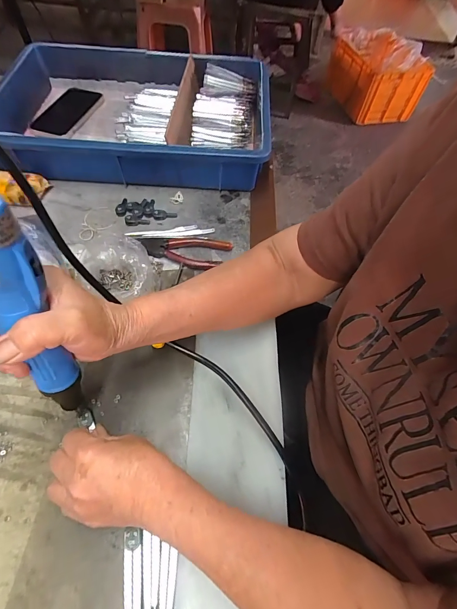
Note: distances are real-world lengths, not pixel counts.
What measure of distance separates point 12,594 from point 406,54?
199.7 centimetres

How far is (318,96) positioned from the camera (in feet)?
5.252

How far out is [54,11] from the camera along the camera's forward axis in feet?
5.616

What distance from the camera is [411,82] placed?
4.568 ft

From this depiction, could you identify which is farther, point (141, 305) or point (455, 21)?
point (455, 21)

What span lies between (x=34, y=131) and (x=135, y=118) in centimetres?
17.3

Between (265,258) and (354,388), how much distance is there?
0.144 metres

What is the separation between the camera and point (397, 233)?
22.7cm

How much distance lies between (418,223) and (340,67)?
5.555ft

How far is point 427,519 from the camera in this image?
20.2 cm

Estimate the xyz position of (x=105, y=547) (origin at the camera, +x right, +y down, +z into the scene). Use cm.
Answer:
(-10.5, 20.8, 27.8)

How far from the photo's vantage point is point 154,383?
353 mm

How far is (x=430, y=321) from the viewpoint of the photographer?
8.44 inches

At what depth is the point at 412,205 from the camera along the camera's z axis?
216 mm

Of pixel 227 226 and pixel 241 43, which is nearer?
pixel 227 226

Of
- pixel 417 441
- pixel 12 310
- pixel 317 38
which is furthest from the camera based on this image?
pixel 317 38

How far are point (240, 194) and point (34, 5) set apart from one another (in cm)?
205.6

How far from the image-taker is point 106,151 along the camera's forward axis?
0.443 meters

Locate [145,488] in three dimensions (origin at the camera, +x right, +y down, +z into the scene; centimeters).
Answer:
(-6.4, 14.1, 25.0)

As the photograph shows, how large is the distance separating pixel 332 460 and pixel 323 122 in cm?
167.6

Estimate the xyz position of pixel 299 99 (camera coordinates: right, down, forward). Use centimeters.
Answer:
(35.1, -101.7, 161.1)

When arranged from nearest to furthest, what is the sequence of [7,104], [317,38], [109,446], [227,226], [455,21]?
[109,446]
[227,226]
[7,104]
[317,38]
[455,21]

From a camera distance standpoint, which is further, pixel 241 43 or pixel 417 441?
pixel 241 43
